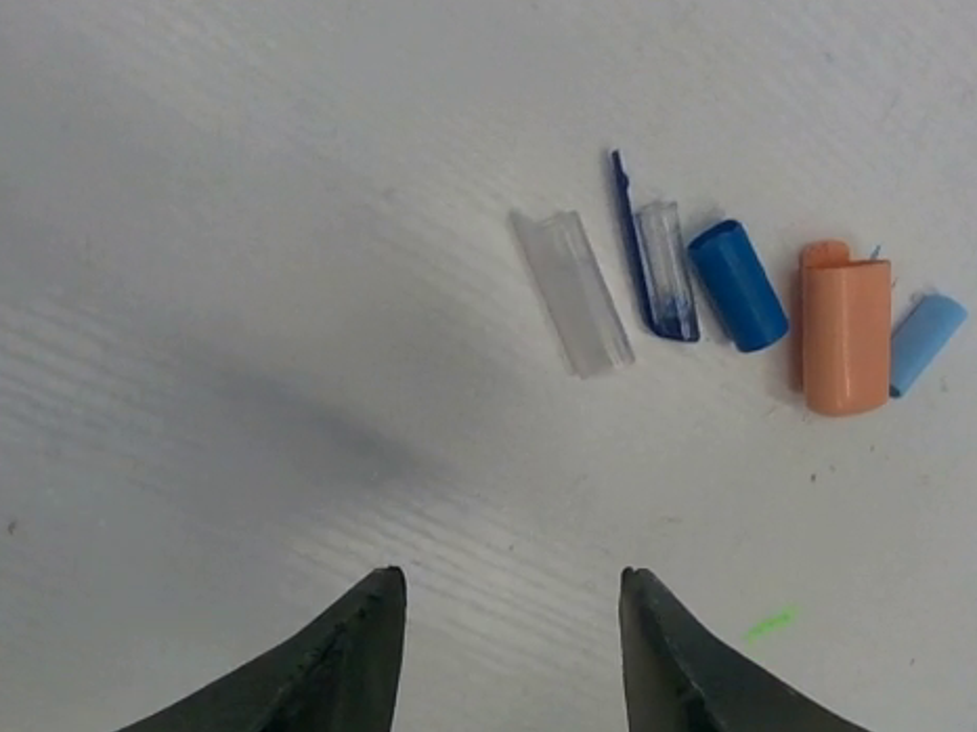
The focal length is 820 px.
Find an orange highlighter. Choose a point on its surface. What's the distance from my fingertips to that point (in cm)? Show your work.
Where the fingertips would meet: at (515, 580), depth ≈ 14.8 cm
Orange highlighter: at (848, 292), depth ≈ 20.4 cm
Ahead = object depth − fingertip depth = 20.4 − 14.8 = 5.6 cm
Right of the fingertips ≈ 8.0 cm
Down from the fingertips ≈ -6.3 cm
Straight-line distance = √(ahead² + right² + down²) = √(5.6² + 8.0² + (-6.3)²) = 11.6 cm
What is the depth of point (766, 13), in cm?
19.7
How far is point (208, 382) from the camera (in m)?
0.18
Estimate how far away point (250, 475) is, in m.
0.19
